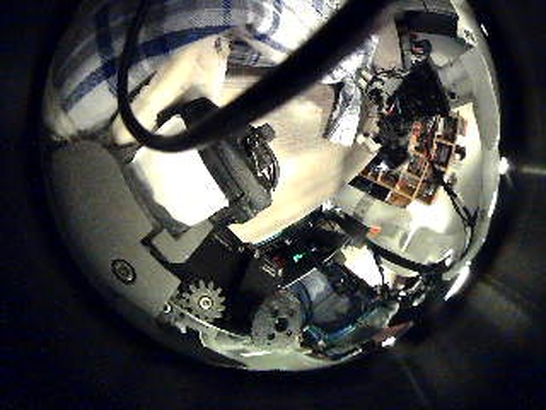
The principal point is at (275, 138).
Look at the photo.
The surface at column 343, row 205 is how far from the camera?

38.1 cm.

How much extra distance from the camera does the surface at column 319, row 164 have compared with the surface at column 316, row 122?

3.4 cm.

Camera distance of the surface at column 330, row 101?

20.9 cm.

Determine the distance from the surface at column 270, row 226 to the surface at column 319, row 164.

15.1 cm.

